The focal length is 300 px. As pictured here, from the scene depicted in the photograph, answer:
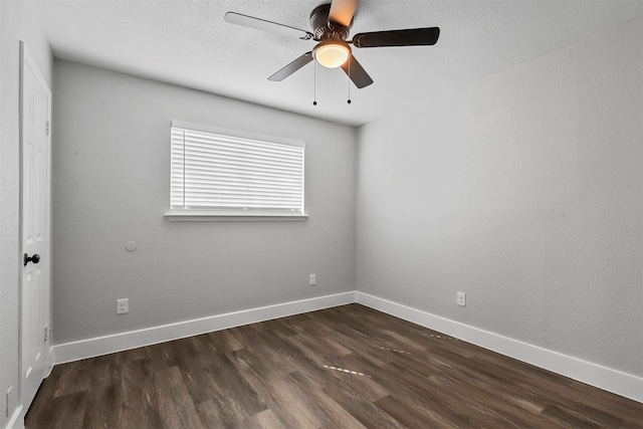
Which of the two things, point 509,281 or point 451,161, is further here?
point 451,161

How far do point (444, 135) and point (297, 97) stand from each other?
1.53m

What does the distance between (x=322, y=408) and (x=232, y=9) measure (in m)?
2.47

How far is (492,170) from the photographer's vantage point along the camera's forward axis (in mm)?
2645

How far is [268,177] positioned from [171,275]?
1.40 metres

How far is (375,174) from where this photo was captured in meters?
3.83

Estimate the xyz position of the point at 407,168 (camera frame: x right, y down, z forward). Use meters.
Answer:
(0.97, -0.52, 3.42)

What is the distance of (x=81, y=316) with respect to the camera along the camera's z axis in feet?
7.99

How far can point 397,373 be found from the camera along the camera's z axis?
2.23 meters

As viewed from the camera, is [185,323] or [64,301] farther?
[185,323]

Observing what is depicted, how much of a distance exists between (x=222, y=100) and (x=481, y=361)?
3.34 meters

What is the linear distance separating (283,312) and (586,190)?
115 inches

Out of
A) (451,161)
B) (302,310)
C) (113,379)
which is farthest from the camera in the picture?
(302,310)

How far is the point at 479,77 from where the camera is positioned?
2682 millimetres

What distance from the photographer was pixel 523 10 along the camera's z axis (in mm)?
1824

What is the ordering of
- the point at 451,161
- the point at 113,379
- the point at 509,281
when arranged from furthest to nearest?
the point at 451,161
the point at 509,281
the point at 113,379

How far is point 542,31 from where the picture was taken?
2027mm

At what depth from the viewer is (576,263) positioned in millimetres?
2152

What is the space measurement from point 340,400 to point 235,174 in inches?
89.9

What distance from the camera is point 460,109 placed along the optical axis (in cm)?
289

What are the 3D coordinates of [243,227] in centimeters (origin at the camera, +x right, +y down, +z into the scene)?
(-82, 14, 322)

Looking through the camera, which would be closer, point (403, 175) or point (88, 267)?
point (88, 267)

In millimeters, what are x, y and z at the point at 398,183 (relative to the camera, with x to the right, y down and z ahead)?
(891, -361, 3523)
